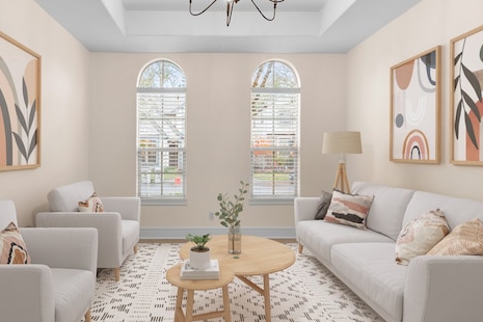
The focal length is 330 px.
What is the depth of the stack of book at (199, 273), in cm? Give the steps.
Opposite edges: (180, 271), (219, 270)
Actual span: about 26.2 cm
Span in pixels = sqrt((219 - 180)^2 + (271 - 270)^2) = 39 px
Depth = focal length * actual span / span in pixels = 330 * 26.2 / 39 = 221.7 cm
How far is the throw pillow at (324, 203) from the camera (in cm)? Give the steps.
Opposite edges: (328, 191), (318, 220)
Actual span: about 37.3 cm
Span in pixels = sqrt((328 - 318)^2 + (220 - 191)^2) = 31 px
Depth = focal length * actual span / span in pixels = 330 * 37.3 / 31 = 397.1 cm
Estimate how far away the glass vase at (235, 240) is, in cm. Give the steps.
Opposite edges: (234, 225), (234, 255)
Actual span: about 25.5 cm
Span in pixels = 255 - 225 = 30 px
Depth = focal length * actual span / span in pixels = 330 * 25.5 / 30 = 280.5 cm
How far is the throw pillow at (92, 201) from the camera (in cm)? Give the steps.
Opposite edges: (77, 205), (103, 205)
Actual span: about 28.5 cm
Span in pixels = 103 - 77 = 26 px
Depth = focal length * actual span / span in pixels = 330 * 28.5 / 26 = 361.7 cm
